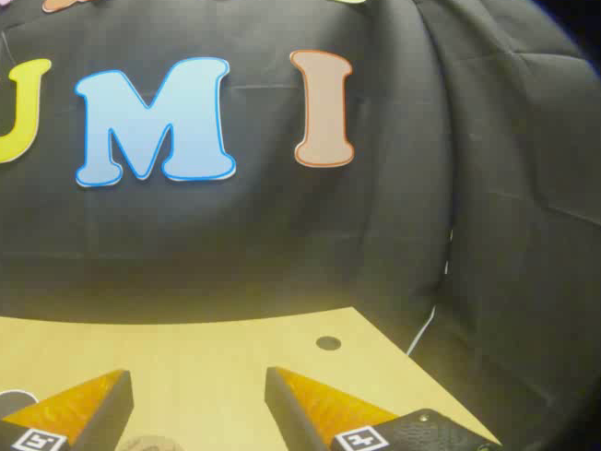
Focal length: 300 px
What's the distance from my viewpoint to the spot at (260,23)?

55.8 centimetres

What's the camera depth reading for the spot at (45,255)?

47.8 centimetres

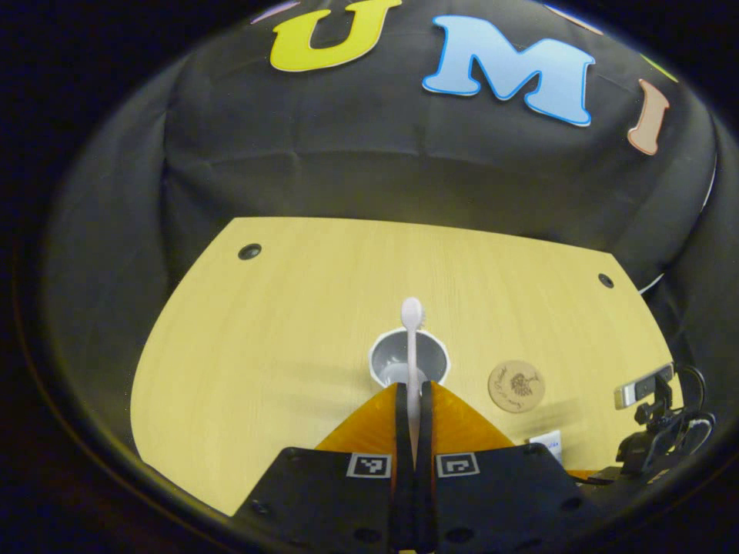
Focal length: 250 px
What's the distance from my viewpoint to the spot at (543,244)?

58.0 centimetres

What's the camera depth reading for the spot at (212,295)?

45.1 centimetres

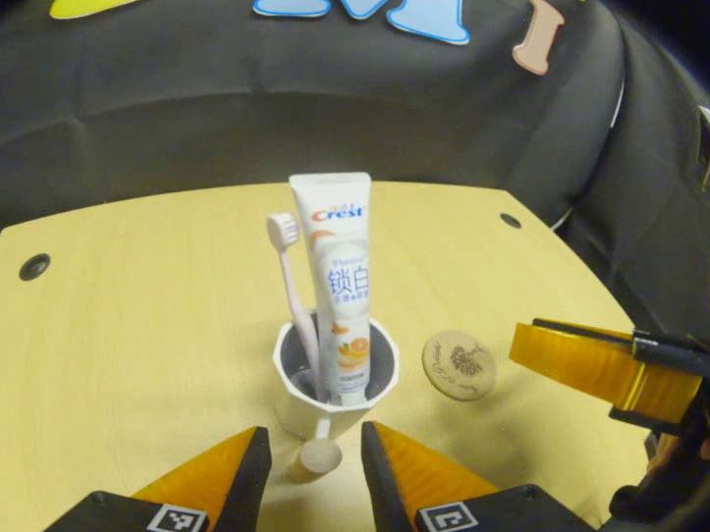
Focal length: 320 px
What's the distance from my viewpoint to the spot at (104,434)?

17.2 centimetres

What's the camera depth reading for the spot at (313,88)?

48.2 centimetres

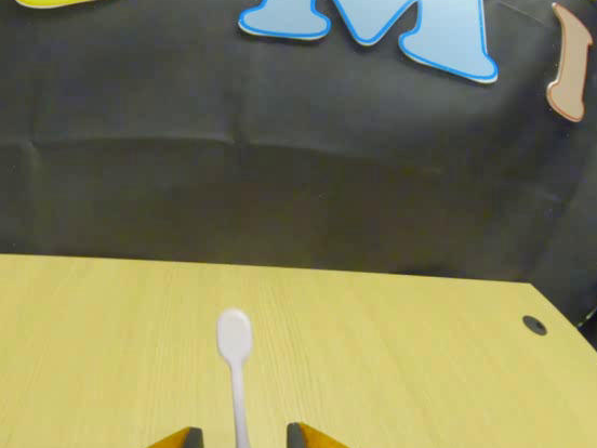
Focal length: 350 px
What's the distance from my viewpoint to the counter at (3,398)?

19.3 centimetres

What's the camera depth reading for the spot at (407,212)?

56.9 centimetres

